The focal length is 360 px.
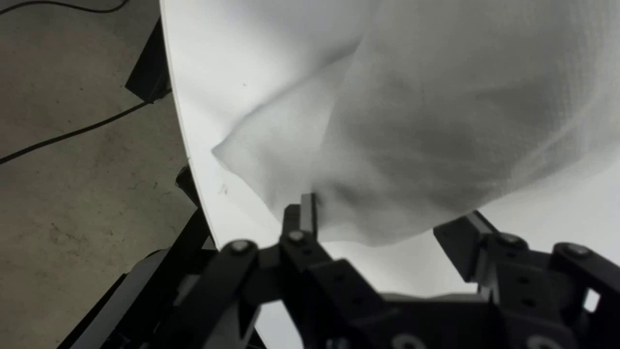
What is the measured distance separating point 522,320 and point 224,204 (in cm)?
16.1

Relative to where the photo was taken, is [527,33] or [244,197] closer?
[527,33]

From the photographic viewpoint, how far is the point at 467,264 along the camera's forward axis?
0.451 ft

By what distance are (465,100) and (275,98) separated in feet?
0.301

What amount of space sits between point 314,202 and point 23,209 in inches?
54.19

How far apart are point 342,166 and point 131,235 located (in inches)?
46.55

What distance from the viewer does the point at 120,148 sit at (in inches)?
41.68

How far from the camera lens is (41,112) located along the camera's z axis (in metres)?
1.037

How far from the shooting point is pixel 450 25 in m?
0.119

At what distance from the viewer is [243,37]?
0.173m

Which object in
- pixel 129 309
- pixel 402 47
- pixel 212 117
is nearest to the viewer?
pixel 402 47

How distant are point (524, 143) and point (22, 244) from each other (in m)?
1.527

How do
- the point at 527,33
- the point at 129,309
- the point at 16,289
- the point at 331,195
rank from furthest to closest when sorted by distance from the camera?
the point at 16,289 → the point at 129,309 → the point at 331,195 → the point at 527,33

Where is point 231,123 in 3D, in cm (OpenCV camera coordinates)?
(-4.2, -2.7, 18.9)

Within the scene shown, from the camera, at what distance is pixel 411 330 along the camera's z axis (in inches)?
2.93

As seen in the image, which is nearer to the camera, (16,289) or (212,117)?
(212,117)

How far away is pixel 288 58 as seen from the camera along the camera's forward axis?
17.2cm

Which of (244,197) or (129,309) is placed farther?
(129,309)

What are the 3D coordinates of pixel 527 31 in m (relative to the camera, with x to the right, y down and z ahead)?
(0.066, -0.043, 0.107)

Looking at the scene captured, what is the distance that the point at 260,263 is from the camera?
116 millimetres

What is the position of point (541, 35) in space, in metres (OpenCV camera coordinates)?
(0.069, -0.041, 0.105)

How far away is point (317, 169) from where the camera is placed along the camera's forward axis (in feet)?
0.541

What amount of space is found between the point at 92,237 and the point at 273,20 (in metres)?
1.257
